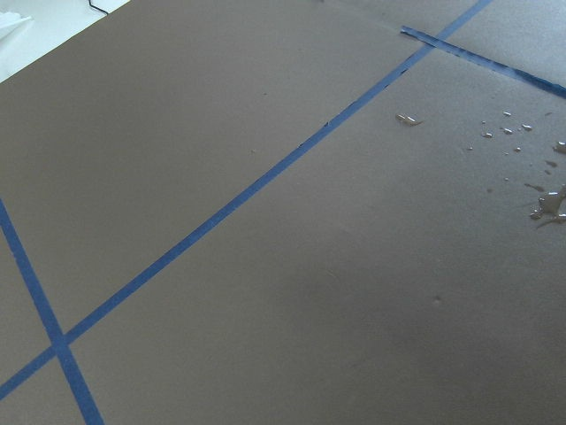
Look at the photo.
Is the spot at x=201, y=350 farther from the camera than the spot at x=356, y=43?
Answer: No.
Which of the spot at x=248, y=339 and the spot at x=282, y=223 is at the greater distance from the camera?
Answer: The spot at x=282, y=223.
For the spot at x=315, y=353 and the spot at x=289, y=101, whose distance to the camera is larger?
Answer: The spot at x=289, y=101.
Camera distance of the spot at x=4, y=375 in centimetres?
Answer: 29.2 cm.
how far between the spot at x=248, y=339 and the spot at x=289, y=101
In centimetres, please.
Answer: 22.1 cm.
